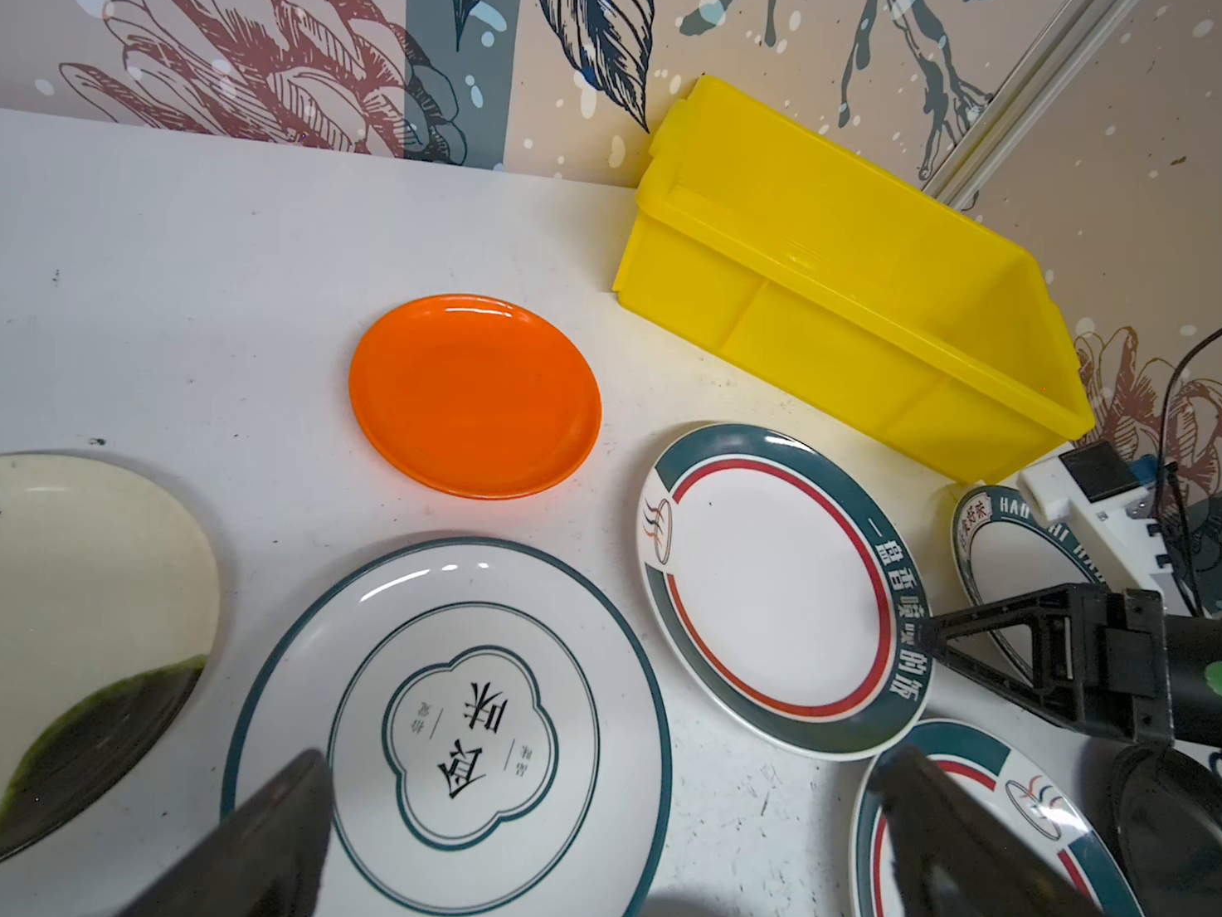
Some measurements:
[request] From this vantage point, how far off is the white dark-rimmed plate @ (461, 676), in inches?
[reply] 10.4 in.
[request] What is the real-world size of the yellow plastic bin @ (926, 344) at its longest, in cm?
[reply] 36.4 cm.
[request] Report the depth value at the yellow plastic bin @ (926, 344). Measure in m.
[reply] 0.396 m.
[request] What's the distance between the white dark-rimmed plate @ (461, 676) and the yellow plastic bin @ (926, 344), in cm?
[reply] 36.6 cm.
